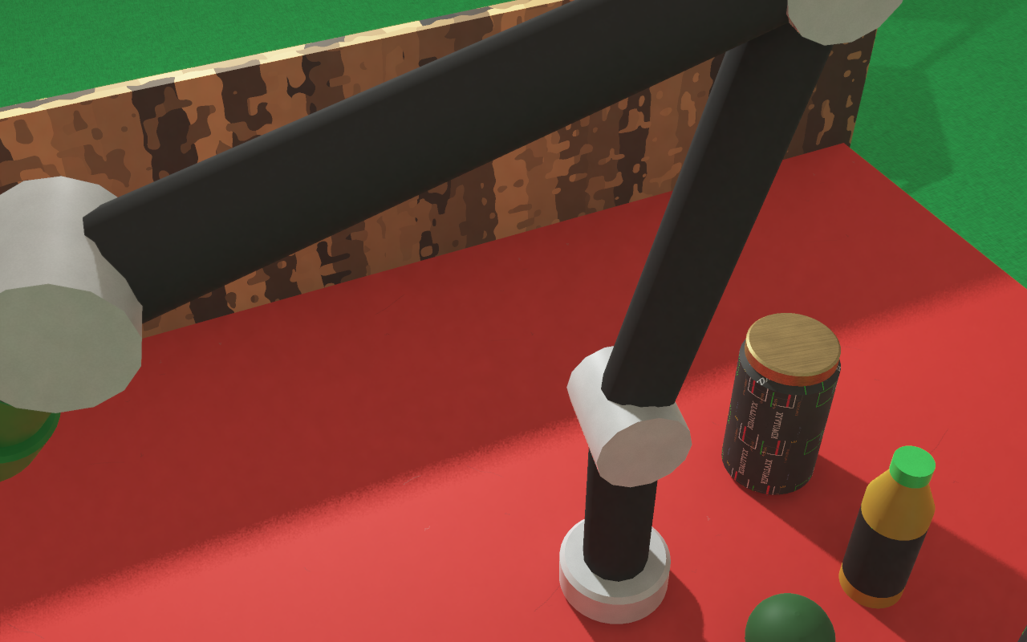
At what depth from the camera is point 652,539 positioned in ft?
2.90

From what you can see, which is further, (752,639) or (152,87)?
(152,87)

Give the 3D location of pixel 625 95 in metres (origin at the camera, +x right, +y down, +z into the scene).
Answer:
(0.054, -0.109, 0.523)

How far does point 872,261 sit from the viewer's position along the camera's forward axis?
47.59 inches

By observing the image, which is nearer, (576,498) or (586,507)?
(586,507)

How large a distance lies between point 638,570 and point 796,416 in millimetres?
182

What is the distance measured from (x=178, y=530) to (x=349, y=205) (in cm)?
56.6

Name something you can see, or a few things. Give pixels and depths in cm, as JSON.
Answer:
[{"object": "jar", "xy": [781, 402], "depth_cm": 88.0}]

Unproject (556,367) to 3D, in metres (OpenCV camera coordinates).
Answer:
(0.043, 0.046, 1.087)

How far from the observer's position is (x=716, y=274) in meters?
0.66

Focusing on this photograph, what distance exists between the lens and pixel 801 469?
0.94m

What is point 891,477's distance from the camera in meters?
0.81

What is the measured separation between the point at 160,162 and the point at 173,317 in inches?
7.29

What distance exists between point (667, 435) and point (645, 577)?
178 mm

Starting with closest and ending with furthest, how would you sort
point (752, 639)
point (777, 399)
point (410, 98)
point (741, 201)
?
point (410, 98) → point (741, 201) → point (752, 639) → point (777, 399)

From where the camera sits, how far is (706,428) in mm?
1023

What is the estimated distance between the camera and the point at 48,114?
93.8 centimetres

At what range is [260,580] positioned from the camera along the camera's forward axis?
0.90 meters
